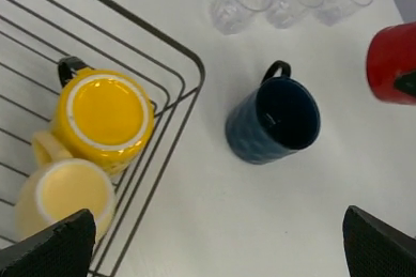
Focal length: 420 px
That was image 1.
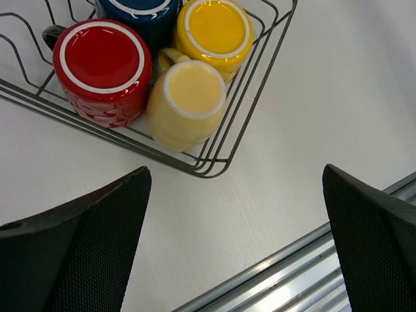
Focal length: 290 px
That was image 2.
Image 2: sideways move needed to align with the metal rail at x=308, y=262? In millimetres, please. 100 mm right
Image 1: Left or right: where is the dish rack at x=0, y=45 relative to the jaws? Left
